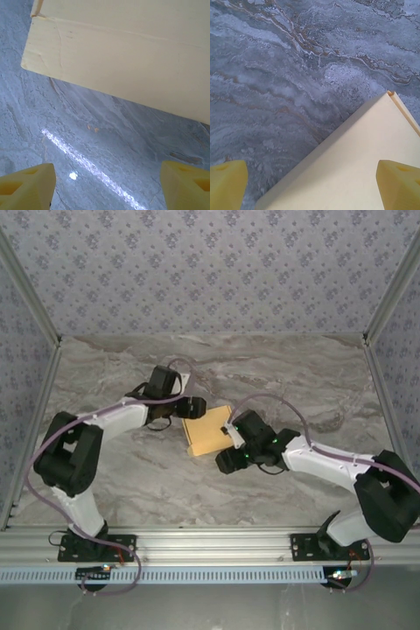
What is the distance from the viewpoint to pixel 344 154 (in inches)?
5.27

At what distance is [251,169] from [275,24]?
141mm

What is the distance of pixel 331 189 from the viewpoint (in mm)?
126

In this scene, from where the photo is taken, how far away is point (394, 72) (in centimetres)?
22.6

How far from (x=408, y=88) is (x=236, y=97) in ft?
0.685

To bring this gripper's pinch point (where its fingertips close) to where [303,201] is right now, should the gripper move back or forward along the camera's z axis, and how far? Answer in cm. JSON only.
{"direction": "forward", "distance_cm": 2.6}

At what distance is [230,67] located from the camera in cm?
15.1

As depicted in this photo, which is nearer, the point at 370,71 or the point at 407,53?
the point at 370,71

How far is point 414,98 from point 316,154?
0.545ft

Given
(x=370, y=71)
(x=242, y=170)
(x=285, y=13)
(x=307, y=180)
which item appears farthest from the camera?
(x=370, y=71)

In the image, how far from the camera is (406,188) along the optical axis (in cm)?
6.7

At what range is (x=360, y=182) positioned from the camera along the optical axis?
134mm

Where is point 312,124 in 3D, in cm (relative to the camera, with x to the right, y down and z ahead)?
(-0.2, 1.9, 17.1)

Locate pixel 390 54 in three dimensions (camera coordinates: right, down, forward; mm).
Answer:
(99, -67, 229)

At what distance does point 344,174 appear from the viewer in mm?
131

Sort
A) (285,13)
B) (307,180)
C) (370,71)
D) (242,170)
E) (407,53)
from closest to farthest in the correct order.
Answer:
(242,170)
(307,180)
(285,13)
(370,71)
(407,53)

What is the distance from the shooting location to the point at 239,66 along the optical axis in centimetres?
15.4

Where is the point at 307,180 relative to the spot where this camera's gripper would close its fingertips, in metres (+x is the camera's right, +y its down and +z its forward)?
(-0.004, 0.018, 0.029)

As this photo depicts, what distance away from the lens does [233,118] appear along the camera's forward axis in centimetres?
14.5

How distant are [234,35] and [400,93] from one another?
20.3 cm

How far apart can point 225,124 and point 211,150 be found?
0.023 m

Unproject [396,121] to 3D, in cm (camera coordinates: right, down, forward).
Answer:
(7.4, 1.4, 15.7)

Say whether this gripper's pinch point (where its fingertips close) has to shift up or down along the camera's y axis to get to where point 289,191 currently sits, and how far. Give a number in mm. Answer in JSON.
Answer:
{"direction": "down", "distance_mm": 25}

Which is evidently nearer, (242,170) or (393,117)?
(242,170)

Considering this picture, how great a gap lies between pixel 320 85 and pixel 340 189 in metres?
0.101

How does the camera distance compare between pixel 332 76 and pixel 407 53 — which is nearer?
pixel 332 76

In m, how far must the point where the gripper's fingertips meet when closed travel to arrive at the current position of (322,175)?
0.038
